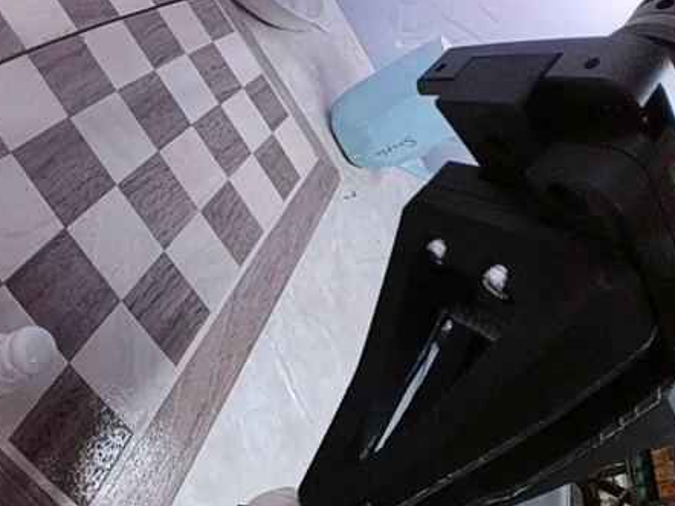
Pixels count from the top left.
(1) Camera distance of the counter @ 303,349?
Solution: about 289 millimetres
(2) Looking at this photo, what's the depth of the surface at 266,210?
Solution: about 258 millimetres
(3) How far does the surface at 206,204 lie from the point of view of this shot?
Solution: about 219 millimetres
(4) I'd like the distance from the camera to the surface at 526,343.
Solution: about 86 millimetres
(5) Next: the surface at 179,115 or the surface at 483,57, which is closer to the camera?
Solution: the surface at 483,57
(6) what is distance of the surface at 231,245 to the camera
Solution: about 225 millimetres
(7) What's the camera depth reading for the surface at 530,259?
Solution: about 93 millimetres
